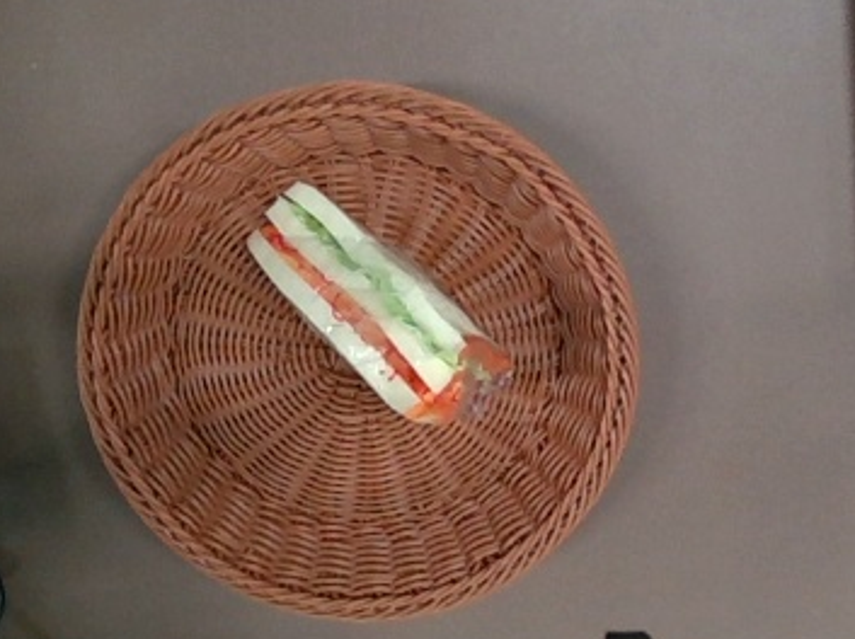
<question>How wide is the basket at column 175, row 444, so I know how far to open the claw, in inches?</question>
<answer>11.4 in</answer>
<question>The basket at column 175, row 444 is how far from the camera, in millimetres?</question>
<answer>532 mm</answer>
